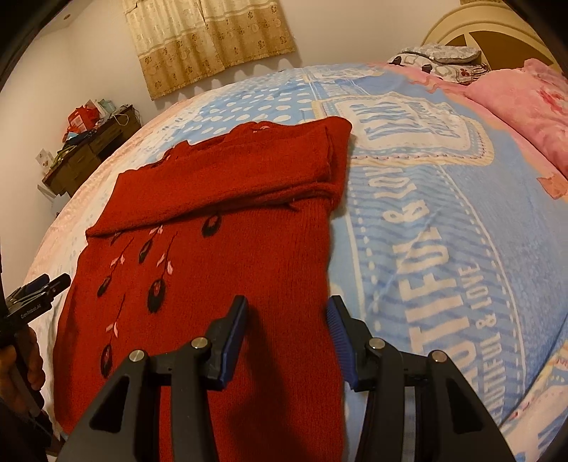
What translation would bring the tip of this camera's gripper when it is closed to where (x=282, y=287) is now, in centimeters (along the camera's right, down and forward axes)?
(-0.3, -1.0, 0.7)

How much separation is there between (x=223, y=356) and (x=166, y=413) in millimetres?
87

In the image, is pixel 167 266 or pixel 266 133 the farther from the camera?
pixel 266 133

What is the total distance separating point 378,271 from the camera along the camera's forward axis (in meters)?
0.136

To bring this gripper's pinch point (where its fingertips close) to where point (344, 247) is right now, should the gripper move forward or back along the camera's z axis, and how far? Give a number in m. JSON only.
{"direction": "forward", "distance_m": 0.026}

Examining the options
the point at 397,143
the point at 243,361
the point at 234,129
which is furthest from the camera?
the point at 234,129

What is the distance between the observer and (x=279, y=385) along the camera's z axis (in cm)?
10.2

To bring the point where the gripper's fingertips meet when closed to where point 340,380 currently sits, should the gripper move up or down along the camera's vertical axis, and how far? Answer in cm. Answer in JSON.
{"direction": "down", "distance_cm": 3.6}

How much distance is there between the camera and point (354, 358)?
0.235ft

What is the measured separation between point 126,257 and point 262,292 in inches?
6.90

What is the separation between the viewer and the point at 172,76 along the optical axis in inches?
56.51

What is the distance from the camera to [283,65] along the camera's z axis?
1.512 meters

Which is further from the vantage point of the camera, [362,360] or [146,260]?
[146,260]

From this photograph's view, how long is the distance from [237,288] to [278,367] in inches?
2.39

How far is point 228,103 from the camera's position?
56.9 centimetres

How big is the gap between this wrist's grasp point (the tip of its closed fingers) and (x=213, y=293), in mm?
55

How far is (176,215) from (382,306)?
0.207m

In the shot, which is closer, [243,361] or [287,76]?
[243,361]

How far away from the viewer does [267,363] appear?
0.111m

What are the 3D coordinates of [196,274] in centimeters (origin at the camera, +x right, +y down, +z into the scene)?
(-7.0, 2.2, 16.1)

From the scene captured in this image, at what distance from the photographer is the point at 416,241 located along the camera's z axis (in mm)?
142

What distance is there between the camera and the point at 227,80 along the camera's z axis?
63.39 inches

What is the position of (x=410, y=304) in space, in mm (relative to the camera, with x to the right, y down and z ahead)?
(78, 37, 117)

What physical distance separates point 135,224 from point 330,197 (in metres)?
0.230

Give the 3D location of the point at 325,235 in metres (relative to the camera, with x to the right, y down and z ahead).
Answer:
(0.028, -0.007, 0.151)

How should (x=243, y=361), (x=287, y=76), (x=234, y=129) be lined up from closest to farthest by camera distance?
1. (x=243, y=361)
2. (x=234, y=129)
3. (x=287, y=76)

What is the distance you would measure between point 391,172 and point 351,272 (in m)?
0.130
